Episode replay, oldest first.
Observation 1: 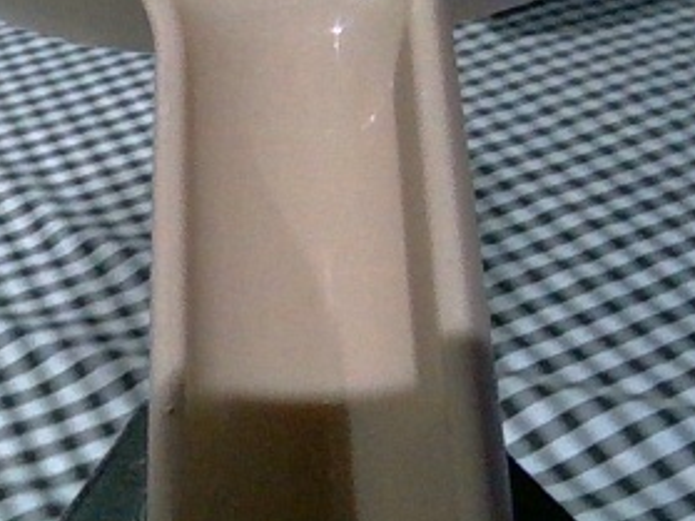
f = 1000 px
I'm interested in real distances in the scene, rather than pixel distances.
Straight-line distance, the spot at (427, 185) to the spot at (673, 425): 52 centimeters.
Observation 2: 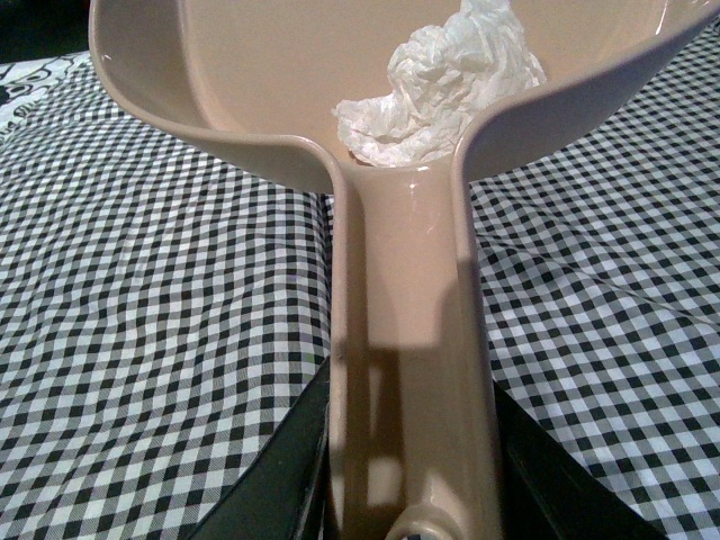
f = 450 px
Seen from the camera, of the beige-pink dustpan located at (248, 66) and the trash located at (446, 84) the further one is the beige-pink dustpan.
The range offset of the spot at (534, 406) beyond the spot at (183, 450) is 6 centimeters.
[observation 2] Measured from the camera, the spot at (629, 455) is 34 centimeters away.
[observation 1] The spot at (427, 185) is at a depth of 8 centimeters.
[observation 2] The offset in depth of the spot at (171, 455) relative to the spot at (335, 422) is 24 centimeters.
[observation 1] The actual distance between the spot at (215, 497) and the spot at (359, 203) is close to 3 centimeters.
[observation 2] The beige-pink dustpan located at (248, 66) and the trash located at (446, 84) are 10 centimeters apart.
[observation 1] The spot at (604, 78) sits 86 centimeters from the camera.
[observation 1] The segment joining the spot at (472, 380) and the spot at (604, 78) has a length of 83 centimeters.
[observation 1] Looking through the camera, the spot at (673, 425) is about 56 centimeters away.
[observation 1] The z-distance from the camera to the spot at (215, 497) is 8 centimeters.
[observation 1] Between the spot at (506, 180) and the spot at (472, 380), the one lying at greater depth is the spot at (506, 180).
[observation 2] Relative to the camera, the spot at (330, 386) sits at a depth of 8 centimeters.
